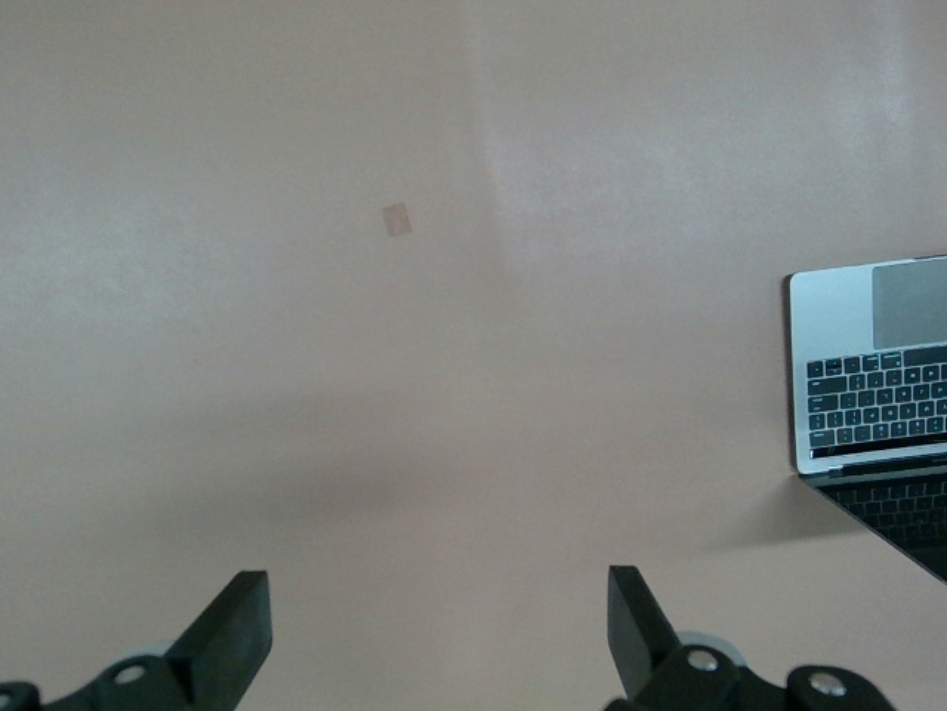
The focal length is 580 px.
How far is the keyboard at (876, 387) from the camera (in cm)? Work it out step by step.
True size ~ 10.2 cm
Endpoints: (873, 353), (884, 448)
Apparent size = sqrt((884 - 873)**2 + (448 - 353)**2) = 96 px
Depth = focal length * true size / apparent size = 580 * 10.2 / 96 = 61.6 cm
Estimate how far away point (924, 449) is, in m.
0.592
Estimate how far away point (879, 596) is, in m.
0.622
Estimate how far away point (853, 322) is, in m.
0.571
